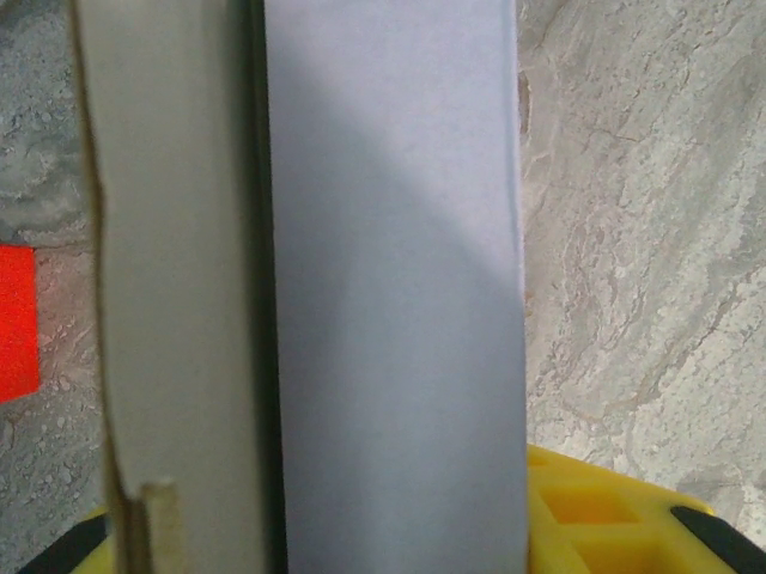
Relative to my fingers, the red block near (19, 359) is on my left.
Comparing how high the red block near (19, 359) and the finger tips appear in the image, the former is higher.
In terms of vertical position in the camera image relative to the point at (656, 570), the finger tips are further up.
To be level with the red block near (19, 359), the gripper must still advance 82mm.
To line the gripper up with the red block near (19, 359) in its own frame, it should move 148mm to the left and 33mm down.
